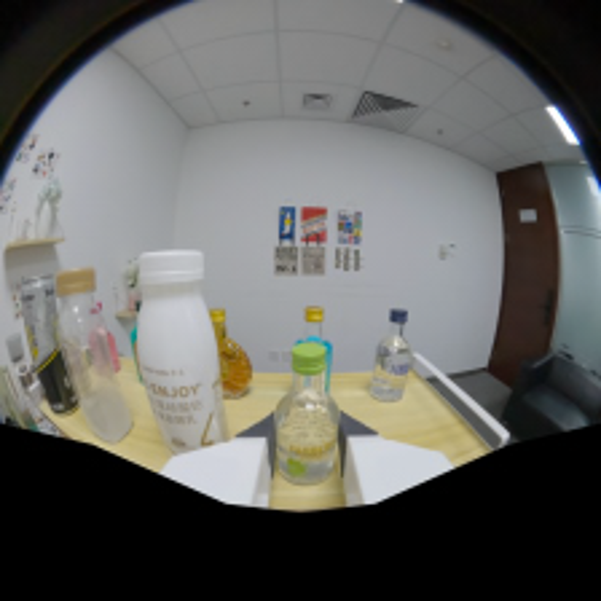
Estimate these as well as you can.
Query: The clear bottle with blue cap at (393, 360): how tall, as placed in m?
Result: Approx. 0.091m
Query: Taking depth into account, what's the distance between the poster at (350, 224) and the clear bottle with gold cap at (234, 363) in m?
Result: Approx. 1.845m
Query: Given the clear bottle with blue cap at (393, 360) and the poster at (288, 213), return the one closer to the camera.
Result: The clear bottle with blue cap
